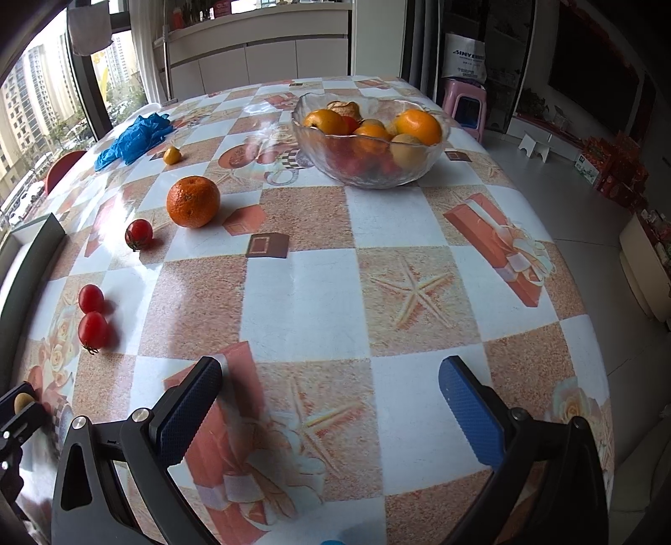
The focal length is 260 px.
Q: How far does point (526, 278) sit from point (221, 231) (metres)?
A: 0.208 m
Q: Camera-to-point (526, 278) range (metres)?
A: 0.134 m
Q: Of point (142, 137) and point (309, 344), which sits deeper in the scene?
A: point (142, 137)
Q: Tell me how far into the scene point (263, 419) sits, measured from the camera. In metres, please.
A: 0.100 m
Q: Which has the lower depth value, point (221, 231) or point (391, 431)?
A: point (391, 431)
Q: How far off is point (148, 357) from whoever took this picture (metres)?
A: 0.112 m
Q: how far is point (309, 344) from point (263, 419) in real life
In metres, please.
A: 0.042 m
